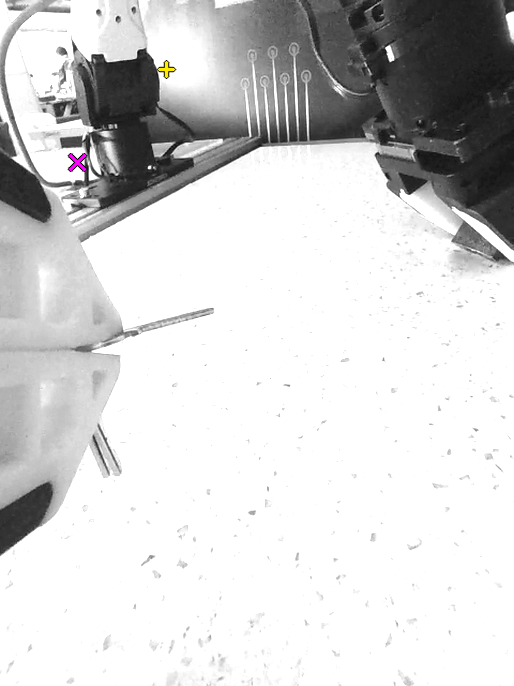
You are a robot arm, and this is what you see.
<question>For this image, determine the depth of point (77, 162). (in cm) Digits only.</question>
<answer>76.4</answer>
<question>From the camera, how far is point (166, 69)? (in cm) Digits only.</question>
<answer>76.3</answer>
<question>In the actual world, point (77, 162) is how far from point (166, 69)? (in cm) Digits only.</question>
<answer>23.7</answer>
